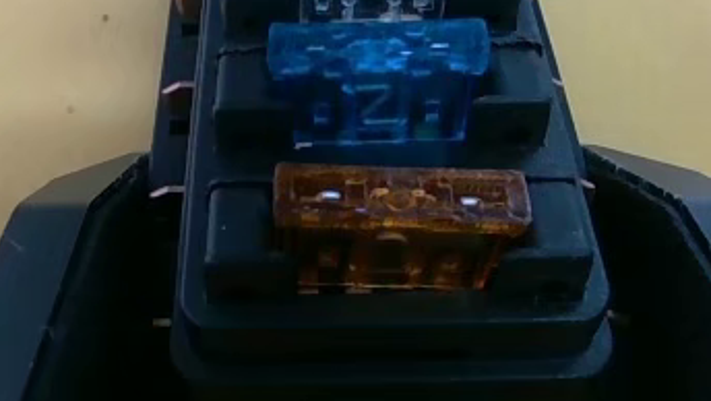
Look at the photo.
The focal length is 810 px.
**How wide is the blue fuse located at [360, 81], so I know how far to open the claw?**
1.2 cm

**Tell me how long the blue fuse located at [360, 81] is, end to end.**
1.9 cm

